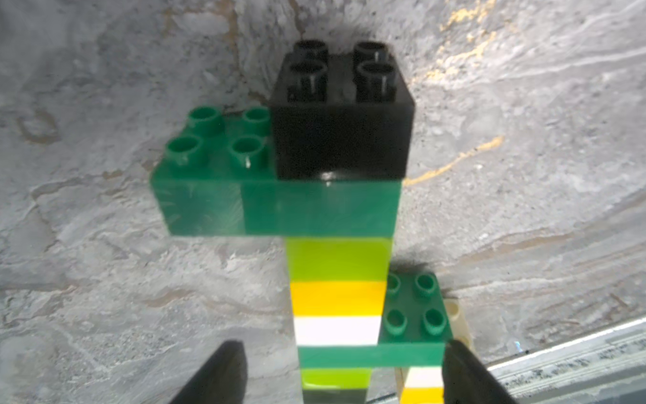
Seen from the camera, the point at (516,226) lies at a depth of 131 mm.
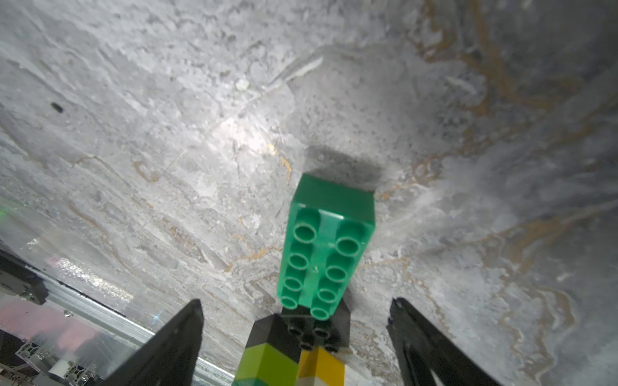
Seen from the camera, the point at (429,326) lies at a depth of 75 mm.
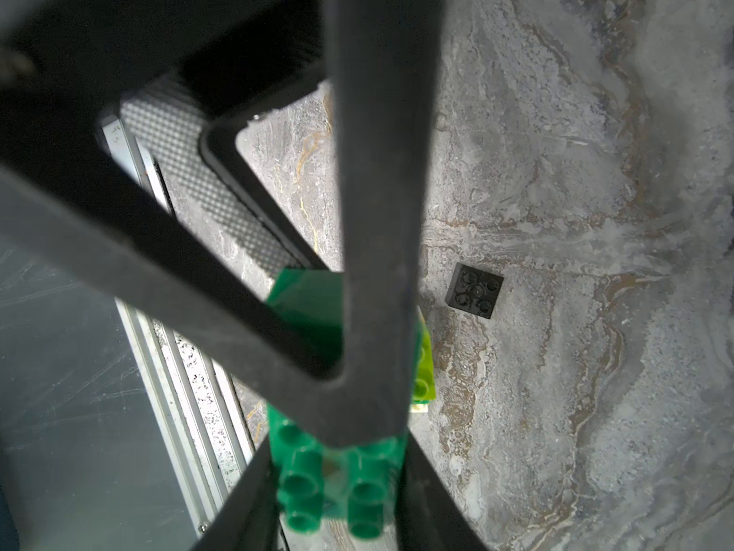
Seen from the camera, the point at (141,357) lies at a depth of 287 mm.
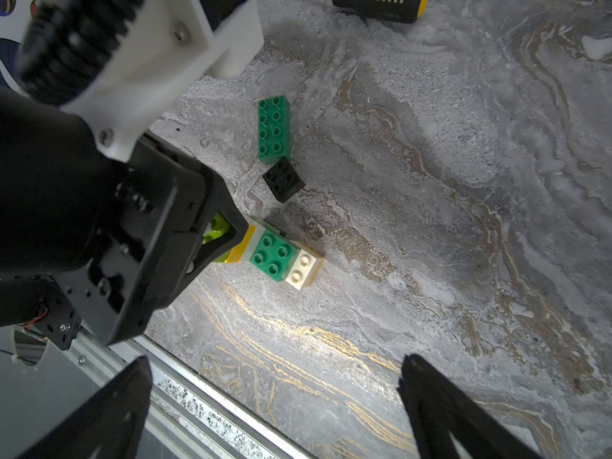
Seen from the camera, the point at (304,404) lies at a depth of 262 mm.
